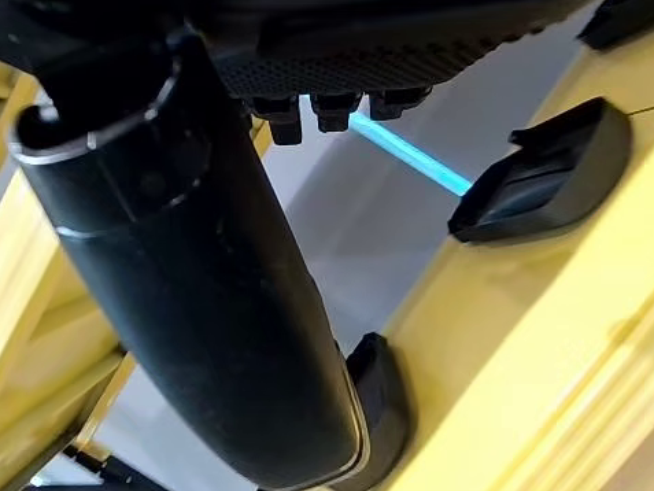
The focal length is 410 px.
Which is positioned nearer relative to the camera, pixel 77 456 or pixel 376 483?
pixel 376 483

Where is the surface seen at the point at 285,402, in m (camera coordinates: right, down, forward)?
(-0.008, 0.030, 0.080)

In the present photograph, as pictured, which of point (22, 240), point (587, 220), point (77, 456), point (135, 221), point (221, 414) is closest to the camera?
point (135, 221)

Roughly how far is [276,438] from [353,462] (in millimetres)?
27

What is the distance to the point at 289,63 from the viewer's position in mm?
63

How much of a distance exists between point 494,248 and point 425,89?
0.552 metres

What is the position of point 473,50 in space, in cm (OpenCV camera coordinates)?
(2.2, -3.0, 6.5)

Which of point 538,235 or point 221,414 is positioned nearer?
point 221,414

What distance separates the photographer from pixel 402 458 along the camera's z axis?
1.519ft

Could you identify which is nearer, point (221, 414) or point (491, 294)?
point (221, 414)

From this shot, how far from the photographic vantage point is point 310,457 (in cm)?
9.0

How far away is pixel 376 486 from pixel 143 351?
483 mm

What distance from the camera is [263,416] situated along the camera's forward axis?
0.079 meters

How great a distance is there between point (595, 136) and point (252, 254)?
459mm

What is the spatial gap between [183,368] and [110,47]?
5.0 cm

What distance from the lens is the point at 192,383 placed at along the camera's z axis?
72 mm

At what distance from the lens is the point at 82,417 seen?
78.7 cm

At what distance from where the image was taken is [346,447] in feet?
0.315

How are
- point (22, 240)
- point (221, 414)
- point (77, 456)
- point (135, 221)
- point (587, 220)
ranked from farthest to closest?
point (77, 456) > point (587, 220) > point (22, 240) > point (221, 414) > point (135, 221)

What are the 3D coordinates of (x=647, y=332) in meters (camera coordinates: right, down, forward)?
(0.219, 0.059, 0.303)

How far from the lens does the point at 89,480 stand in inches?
30.99

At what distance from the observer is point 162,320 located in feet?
0.209
